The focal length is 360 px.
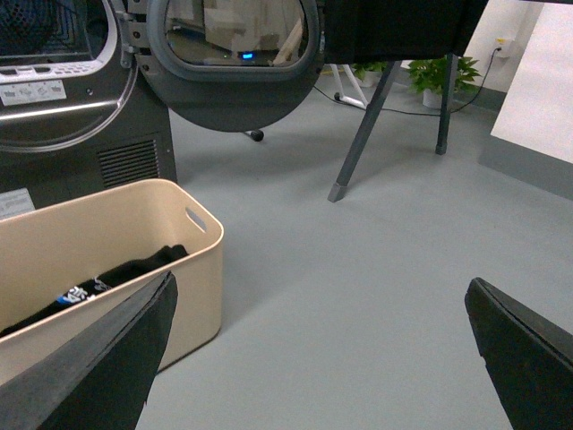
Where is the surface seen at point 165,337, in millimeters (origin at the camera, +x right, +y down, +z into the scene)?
(-32, 31, 94)

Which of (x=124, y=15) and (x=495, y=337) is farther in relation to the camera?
(x=124, y=15)

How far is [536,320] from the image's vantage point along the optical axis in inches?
3.16

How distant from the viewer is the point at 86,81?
86.0cm

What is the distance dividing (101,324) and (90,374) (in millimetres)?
14

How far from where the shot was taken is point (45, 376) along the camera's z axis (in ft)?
0.203

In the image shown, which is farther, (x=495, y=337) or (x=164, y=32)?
(x=164, y=32)

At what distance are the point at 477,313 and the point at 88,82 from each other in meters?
1.002

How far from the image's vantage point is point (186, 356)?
661mm

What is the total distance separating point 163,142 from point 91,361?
1.028m

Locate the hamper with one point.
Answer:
(192, 269)

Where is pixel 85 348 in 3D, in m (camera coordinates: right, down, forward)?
(-0.039, 0.025, 0.068)

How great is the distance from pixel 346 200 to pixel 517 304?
3.741ft

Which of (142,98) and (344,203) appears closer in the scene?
(142,98)

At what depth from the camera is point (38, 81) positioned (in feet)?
2.678

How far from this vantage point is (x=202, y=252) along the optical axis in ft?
1.762

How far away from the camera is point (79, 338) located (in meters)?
0.072

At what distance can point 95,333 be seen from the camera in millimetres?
73
